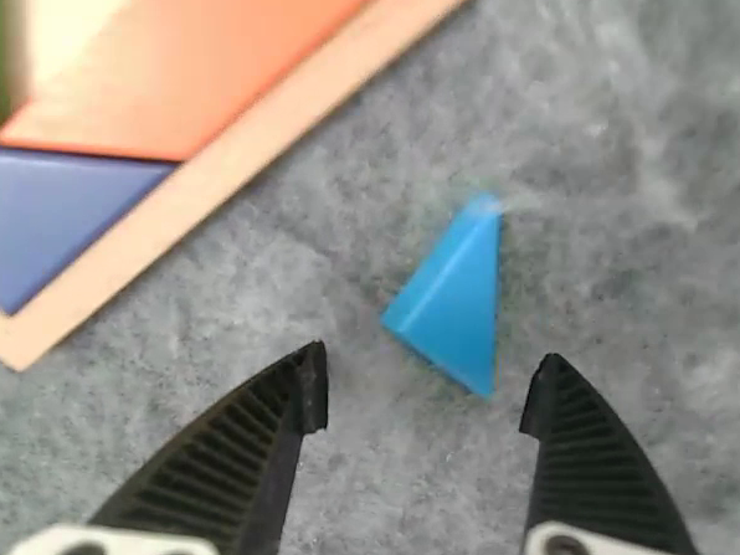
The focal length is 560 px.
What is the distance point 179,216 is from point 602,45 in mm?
89

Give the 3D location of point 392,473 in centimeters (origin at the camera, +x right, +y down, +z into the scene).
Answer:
(0.6, 5.1, 14.6)

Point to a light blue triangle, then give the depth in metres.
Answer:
(453,293), 0.116 metres

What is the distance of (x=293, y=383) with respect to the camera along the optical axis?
11.2 centimetres

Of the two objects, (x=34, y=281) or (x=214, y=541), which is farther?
(x=34, y=281)

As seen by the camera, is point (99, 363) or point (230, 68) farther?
point (99, 363)

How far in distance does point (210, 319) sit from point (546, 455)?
0.077 metres

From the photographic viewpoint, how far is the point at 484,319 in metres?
0.121

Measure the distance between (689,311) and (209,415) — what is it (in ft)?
0.358

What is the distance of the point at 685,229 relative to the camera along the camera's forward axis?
12.4cm

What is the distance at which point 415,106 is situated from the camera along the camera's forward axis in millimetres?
112

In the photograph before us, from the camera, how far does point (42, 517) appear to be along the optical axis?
149mm

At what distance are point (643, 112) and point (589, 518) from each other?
79 millimetres

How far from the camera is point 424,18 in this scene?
9.8 centimetres

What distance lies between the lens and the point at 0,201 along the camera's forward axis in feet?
0.348

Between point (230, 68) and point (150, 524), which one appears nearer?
point (150, 524)

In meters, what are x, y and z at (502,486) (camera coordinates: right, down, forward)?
(0.035, 0.055, 0.149)

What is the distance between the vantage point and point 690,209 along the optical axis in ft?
0.400
